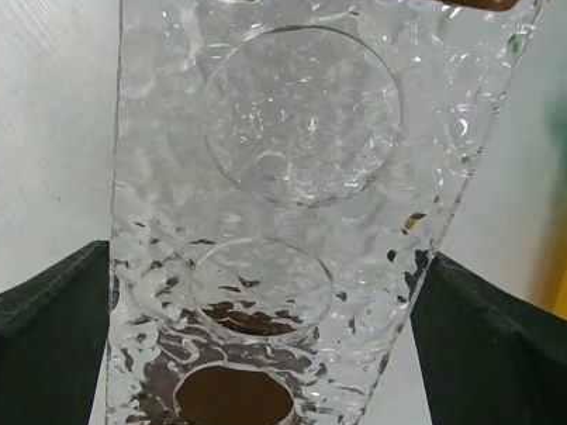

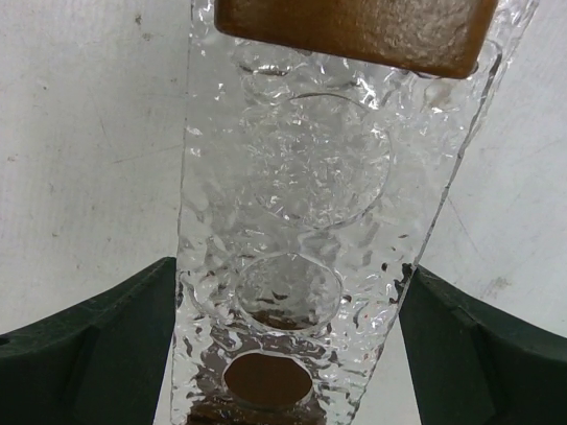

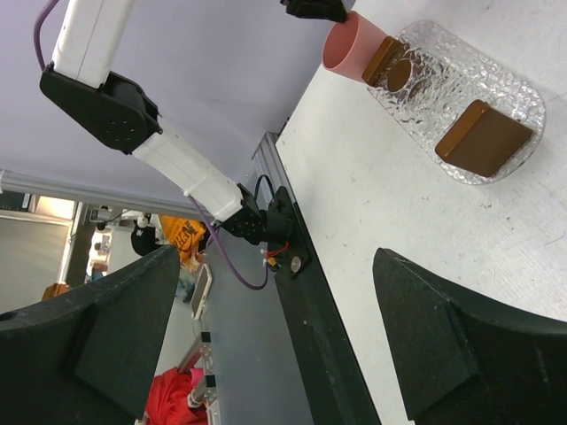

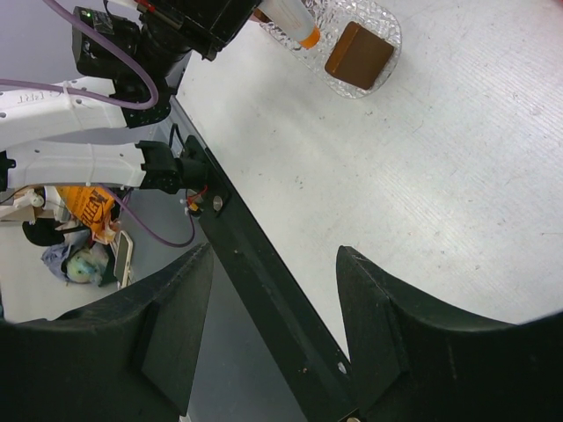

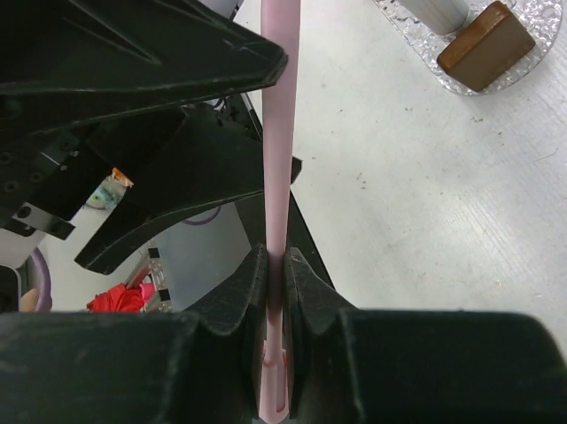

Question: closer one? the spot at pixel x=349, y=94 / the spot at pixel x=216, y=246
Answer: the spot at pixel x=349, y=94

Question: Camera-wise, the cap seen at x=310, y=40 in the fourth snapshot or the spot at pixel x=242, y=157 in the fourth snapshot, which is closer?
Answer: the cap seen at x=310, y=40 in the fourth snapshot

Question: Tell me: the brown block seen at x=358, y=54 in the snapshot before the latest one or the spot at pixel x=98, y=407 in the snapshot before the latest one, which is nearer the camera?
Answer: the spot at pixel x=98, y=407 in the snapshot before the latest one

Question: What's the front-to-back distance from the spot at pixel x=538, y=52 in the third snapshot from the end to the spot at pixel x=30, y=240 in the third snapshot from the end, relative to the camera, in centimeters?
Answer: 241.7 centimeters

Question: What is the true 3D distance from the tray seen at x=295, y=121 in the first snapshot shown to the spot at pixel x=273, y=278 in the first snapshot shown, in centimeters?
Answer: 4.1 centimeters

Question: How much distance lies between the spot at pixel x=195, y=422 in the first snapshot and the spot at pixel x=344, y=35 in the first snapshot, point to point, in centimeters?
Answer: 12.3 centimeters

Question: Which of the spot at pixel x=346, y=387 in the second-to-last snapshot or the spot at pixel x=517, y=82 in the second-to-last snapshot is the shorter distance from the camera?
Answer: the spot at pixel x=517, y=82 in the second-to-last snapshot

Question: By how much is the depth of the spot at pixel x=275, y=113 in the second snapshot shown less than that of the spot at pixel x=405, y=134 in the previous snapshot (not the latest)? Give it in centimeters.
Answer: 31.6 centimeters

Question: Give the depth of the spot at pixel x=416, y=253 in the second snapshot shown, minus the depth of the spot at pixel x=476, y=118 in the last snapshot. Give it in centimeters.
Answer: -22.8 centimeters

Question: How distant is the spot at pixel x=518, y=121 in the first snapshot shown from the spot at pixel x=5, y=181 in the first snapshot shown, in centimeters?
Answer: 24.3 centimeters

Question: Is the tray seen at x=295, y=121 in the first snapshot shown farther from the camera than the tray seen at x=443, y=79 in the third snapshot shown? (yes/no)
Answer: no

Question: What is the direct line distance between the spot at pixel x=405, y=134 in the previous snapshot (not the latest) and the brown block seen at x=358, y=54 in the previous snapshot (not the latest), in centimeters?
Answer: 11.0 centimeters

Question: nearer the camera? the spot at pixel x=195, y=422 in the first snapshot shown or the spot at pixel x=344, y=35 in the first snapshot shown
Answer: the spot at pixel x=344, y=35 in the first snapshot shown

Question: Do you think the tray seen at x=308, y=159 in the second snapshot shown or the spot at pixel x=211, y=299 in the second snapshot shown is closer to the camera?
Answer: the tray seen at x=308, y=159 in the second snapshot shown

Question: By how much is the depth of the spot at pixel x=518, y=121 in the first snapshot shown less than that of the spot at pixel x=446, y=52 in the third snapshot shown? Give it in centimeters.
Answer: 17.5 centimeters

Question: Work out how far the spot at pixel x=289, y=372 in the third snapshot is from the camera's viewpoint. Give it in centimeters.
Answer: 61.8 centimeters

